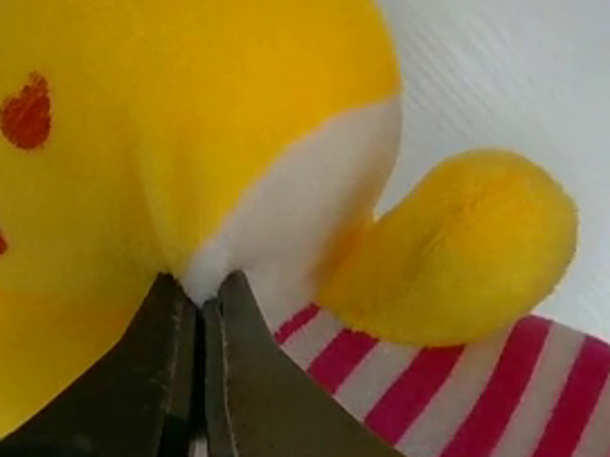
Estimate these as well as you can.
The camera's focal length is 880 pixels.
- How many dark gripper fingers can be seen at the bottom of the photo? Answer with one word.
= Two
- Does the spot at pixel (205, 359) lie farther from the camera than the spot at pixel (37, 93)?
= No
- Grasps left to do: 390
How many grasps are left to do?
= There are 390 grasps left to do.
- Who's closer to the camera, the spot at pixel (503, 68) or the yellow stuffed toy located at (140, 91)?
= yellow stuffed toy located at (140, 91)
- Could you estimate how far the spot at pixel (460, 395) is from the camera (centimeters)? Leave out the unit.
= 14.9
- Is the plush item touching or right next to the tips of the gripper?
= Yes, the gripper's tips are right at the plush item.
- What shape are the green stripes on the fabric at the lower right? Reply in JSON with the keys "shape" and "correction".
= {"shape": "straight bands", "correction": "The stripes are pink and white, not green."}
